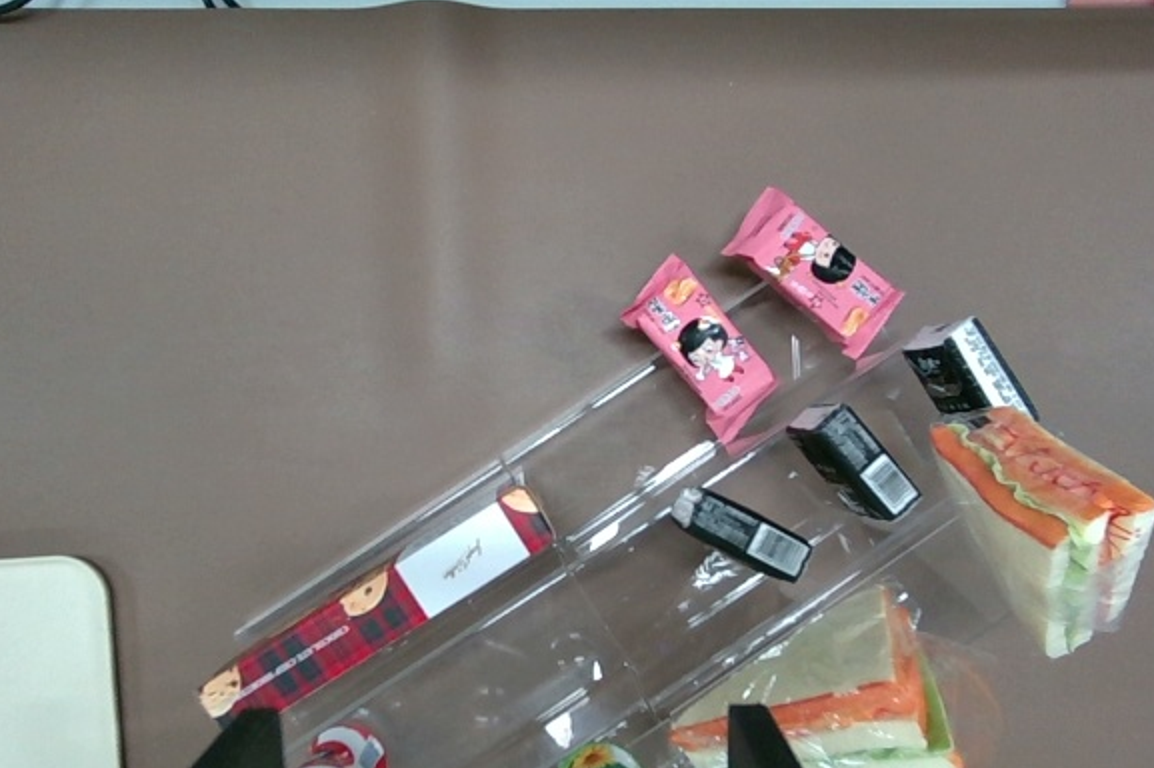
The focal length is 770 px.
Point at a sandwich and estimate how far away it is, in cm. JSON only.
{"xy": [1061, 527], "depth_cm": 34.7}
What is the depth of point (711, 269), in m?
0.58
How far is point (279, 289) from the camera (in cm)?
57.2
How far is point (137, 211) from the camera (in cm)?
56.7
